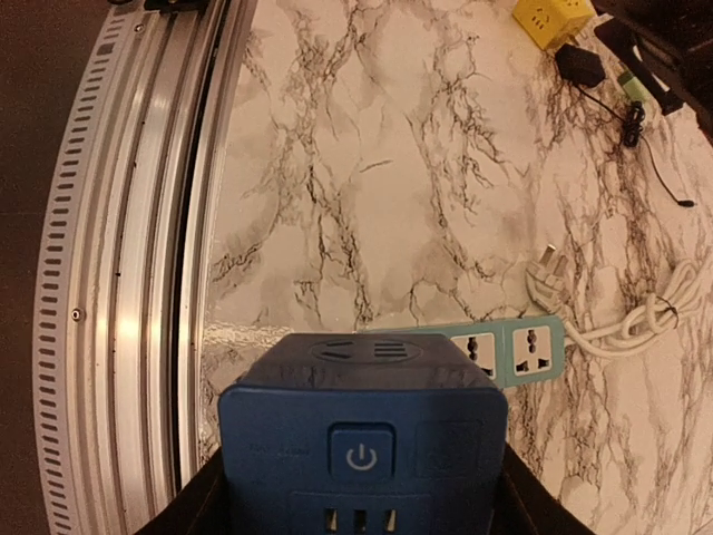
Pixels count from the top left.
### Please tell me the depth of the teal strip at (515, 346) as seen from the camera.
The depth is 254 mm.

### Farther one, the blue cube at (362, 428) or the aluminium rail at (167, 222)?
The aluminium rail is the farther one.

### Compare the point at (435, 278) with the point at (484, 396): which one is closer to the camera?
The nearer one is the point at (484, 396).

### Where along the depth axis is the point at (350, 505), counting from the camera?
I'd estimate 69 mm.

